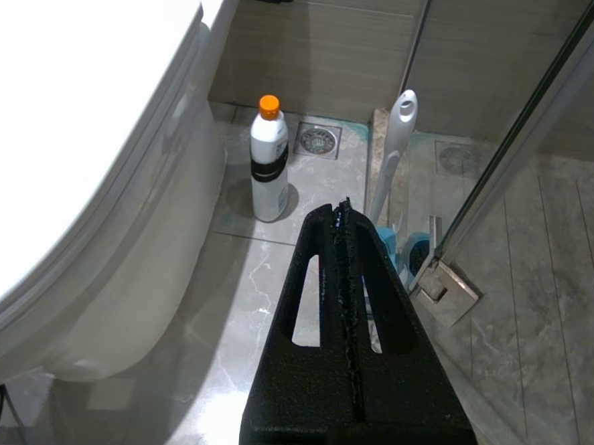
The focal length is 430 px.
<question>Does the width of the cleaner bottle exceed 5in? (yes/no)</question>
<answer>No</answer>
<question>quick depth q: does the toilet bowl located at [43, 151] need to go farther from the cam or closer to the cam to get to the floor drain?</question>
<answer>farther</answer>
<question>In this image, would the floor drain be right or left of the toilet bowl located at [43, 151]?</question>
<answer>right</answer>
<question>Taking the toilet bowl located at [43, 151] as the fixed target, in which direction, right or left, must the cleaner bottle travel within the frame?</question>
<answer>left</answer>
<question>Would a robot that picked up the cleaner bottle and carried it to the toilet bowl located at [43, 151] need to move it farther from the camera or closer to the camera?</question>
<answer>closer</answer>
